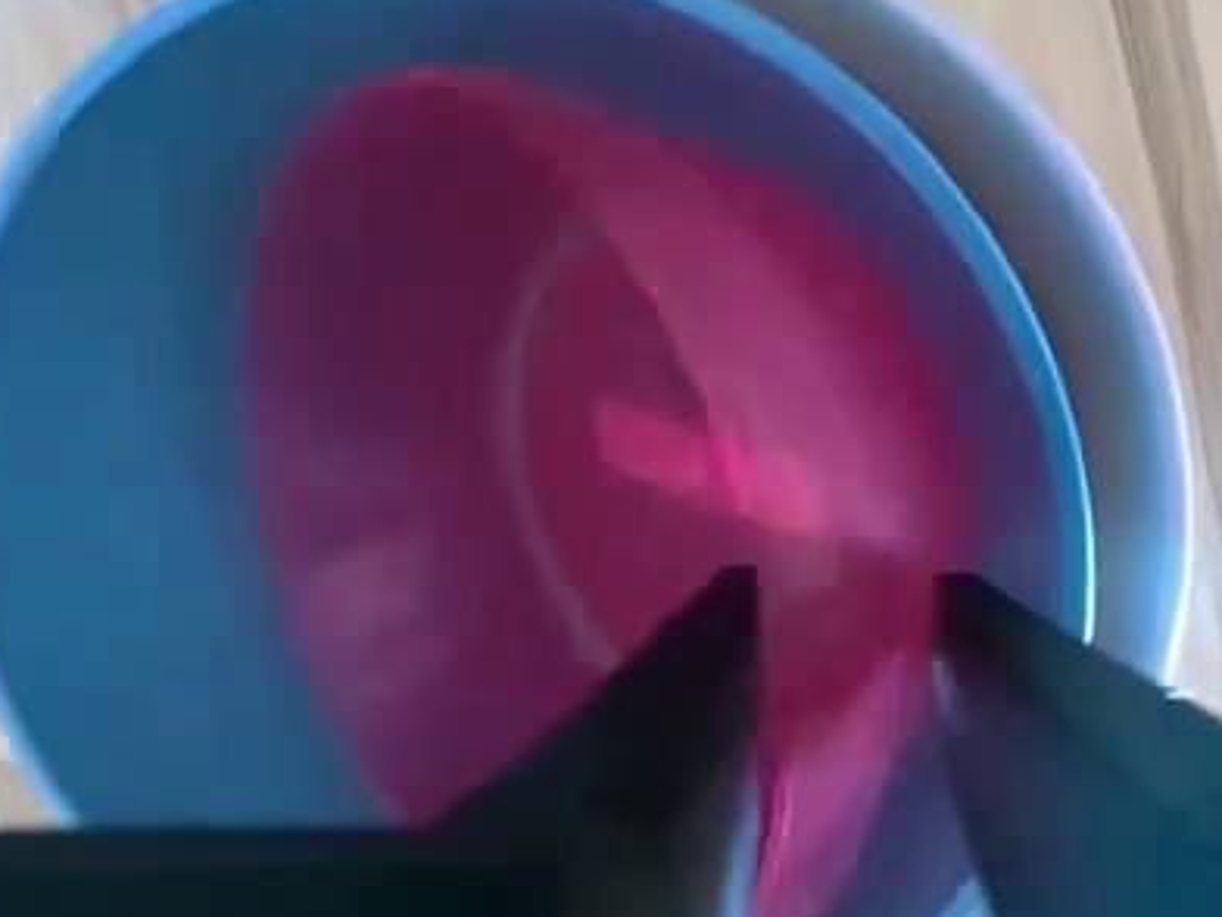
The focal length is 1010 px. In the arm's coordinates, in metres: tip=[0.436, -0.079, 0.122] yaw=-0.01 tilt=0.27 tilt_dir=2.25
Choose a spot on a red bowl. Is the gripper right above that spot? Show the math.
Red bowl: at (603, 481)
Spot straight below the gripper: (900, 448)
Gap right in the picture ≈ -0.052 m
Gap up in the picture ≈ 0.000 m
Picture right, in the arm's axes = (cos(yaw), sin(yaw)) = (cos(-0.01), sin(-0.01)) = (1.000, -0.010)
Picture up, in the arm's axes = (-sin(yaw), cos(yaw)) = (0.010, 1.000)
Move = gap right × picture right + gap up × picture up = -0.052 × (1.000, -0.010) + 0.000 × (0.010, 1.000) = (-0.052, 0.001) m
New position = tip + move = (0.436, -0.079) + (-0.052, 0.001) = (0.384, -0.078) m
Length of the move = √((-0.052)² + 0.001²) = 0.052 m
Lined up (within 0.02 m)? 0.052 ≥ 0.02, so no
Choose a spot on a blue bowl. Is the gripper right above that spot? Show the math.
Blue bowl: at (104, 513)
Spot straight below the gripper: (900, 448)
Gap right in the picture ≈ -0.114 m
Gap up in the picture ≈ 0.002 m
Picture right, in the arm's axes = (cos(yaw), sin(yaw)) = (cos(-0.01), sin(-0.01)) = (1.000, -0.010)
Picture up, in the arm's axes = (-sin(yaw), cos(yaw)) = (0.010, 1.000)
Move = gap right × picture right + gap up × picture up = -0.114 × (1.000, -0.010) + 0.002 × (0.010, 1.000) = (-0.114, 0.003) m
New position = tip + move = (0.436, -0.079) + (-0.114, 0.003) = (0.322, -0.076) m
Length of the move = √((-0.114)² + 0.003²) = 0.114 m
Lined up (within 0.02 m)? 0.114 ≥ 0.02, so no
